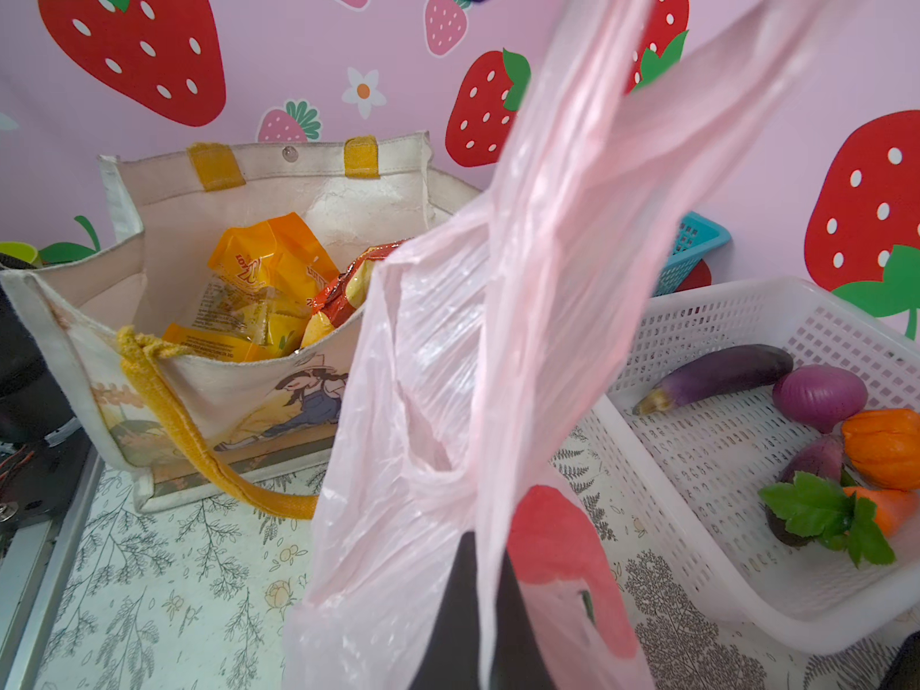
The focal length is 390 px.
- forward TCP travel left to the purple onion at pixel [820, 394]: 255 mm
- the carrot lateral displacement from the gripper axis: 342 mm to the right
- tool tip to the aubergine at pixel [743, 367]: 447 mm
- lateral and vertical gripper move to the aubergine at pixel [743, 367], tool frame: 297 mm to the right, 137 mm down
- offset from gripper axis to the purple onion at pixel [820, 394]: 342 mm to the right, 135 mm down
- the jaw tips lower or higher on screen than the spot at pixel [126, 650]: higher
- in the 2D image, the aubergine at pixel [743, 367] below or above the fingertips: above
